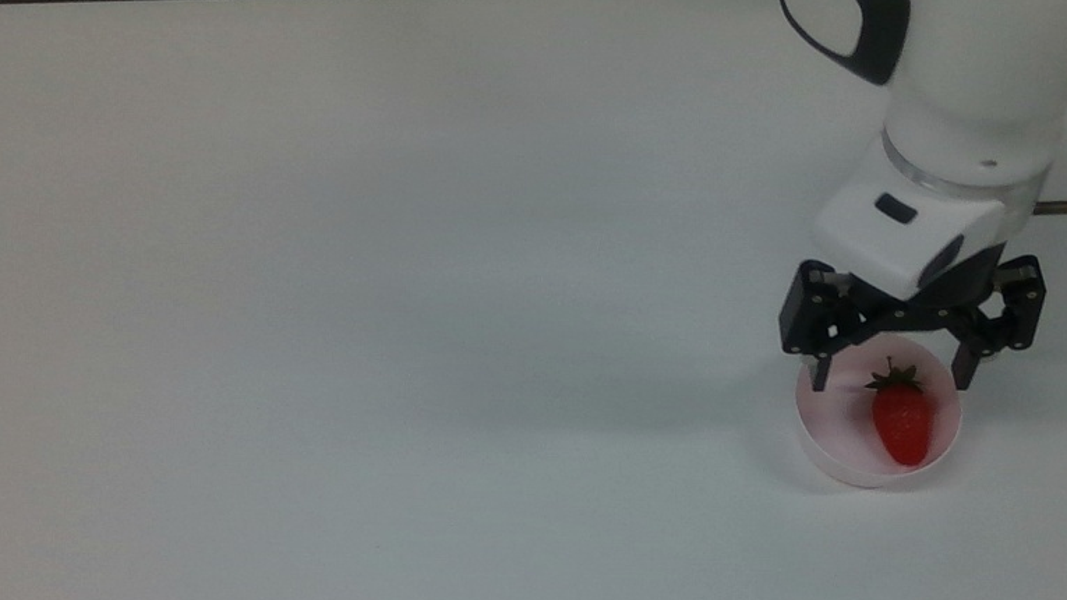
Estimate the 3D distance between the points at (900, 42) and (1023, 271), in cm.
20.1
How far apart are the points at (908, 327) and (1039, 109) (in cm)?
20.3
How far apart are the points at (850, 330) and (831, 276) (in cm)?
3.9
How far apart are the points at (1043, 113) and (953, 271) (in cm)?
11.6
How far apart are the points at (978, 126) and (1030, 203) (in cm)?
7.6
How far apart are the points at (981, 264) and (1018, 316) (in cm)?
8.8
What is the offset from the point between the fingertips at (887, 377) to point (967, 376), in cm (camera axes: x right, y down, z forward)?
4.6, 0.0, -1.9
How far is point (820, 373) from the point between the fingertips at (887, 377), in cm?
5.4
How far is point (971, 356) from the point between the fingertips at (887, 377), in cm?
5.8
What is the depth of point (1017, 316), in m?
0.747
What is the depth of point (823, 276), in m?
0.734
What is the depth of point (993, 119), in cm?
57.6
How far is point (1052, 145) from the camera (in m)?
0.608
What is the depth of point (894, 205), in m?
0.627
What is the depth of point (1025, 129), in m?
0.582
